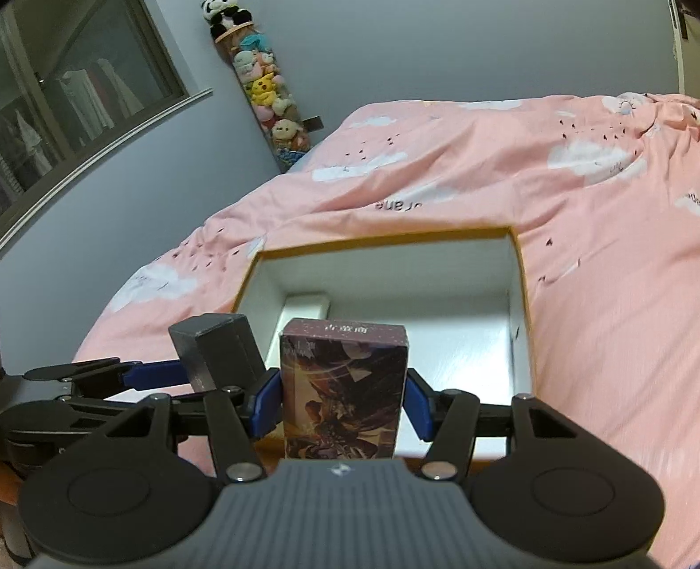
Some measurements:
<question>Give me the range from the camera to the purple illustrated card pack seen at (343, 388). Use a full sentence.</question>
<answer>The purple illustrated card pack seen at (343, 388) sits about 124 mm away.</answer>
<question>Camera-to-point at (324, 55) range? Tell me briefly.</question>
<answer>About 1667 mm from the camera.</answer>
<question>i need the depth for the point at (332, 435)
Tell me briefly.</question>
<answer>The camera is 126 mm from the point at (332, 435).</answer>
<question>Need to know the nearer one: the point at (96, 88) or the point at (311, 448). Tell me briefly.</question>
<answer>It's the point at (311, 448).</answer>
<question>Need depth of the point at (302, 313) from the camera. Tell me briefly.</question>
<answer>I'd say 426 mm.</answer>
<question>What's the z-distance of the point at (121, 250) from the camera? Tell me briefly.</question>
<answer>Close to 1208 mm.</answer>
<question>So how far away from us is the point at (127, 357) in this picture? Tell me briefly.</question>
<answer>It's about 367 mm away.</answer>
